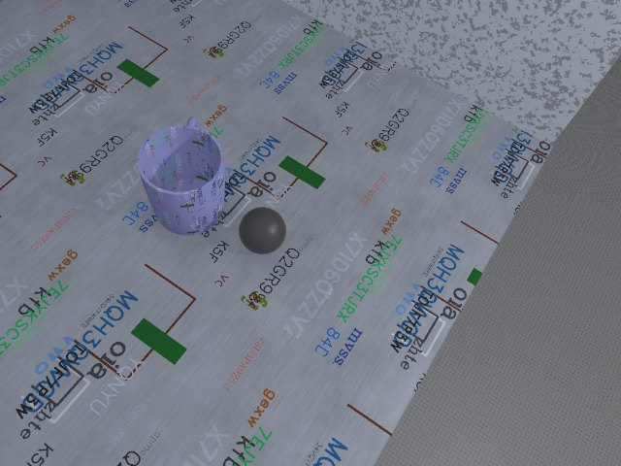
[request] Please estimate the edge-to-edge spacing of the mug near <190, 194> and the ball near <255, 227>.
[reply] About 31 millimeters.
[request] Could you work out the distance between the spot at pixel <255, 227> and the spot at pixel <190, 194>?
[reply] About 84 millimeters.
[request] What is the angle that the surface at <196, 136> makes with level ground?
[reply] About 89 deg.
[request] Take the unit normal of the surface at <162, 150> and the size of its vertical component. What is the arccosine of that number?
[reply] About 89 deg.
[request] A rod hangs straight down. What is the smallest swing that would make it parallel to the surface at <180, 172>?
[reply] About 5 deg.
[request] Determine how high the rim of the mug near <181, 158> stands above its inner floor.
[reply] About 96 millimeters.
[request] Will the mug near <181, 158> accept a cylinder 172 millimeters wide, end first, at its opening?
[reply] No.
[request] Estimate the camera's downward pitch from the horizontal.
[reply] About 61 deg.
